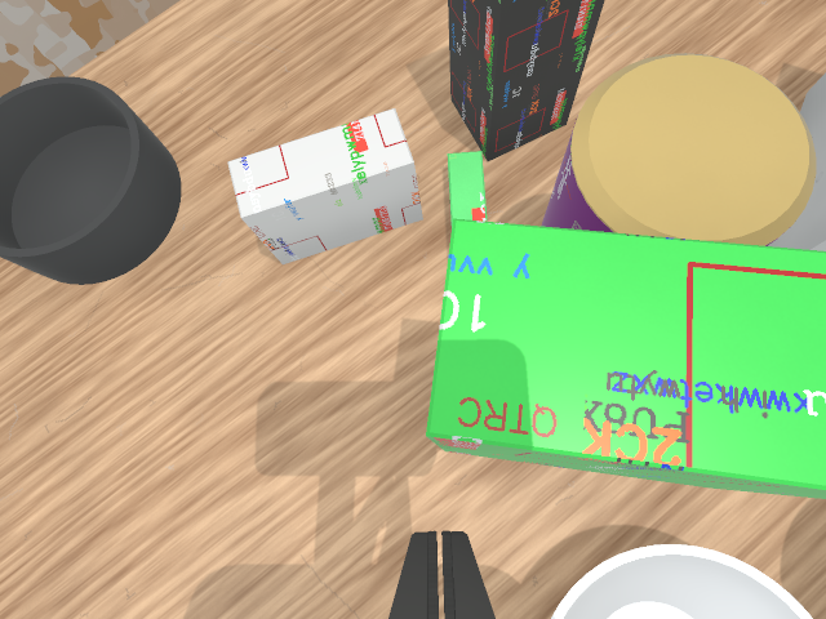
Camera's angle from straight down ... 16°
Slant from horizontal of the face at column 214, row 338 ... 0°
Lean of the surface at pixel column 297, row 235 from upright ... 0°
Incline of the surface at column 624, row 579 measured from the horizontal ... 56°
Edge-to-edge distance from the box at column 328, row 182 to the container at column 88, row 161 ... 0.052 m
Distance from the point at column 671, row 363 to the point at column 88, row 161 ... 0.315 m
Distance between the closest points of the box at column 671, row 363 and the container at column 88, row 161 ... 0.166 m
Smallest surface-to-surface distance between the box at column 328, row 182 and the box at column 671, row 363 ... 0.069 m
